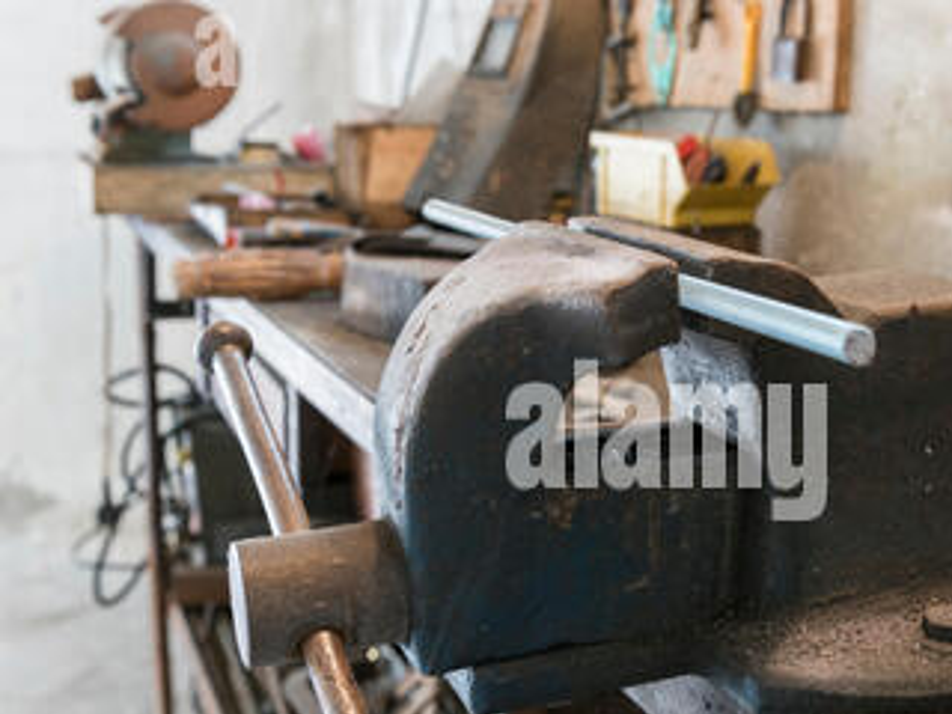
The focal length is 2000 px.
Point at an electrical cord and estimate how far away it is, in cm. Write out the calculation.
Location: (135, 486)
Endpoints: (99, 605), (174, 367)
Size in the image = √((174 - 99)² + (605 - 367)²) = 250 px
Actual size ≈ 37.9 cm
Depth = focal length · actual size / size in the image = 2000 · 37.9 / 250 = 303.2 cm
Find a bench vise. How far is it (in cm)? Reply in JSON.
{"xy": [670, 534], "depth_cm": 103.1}
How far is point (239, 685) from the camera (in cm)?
241.7
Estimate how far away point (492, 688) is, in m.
1.018
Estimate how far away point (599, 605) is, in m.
1.027
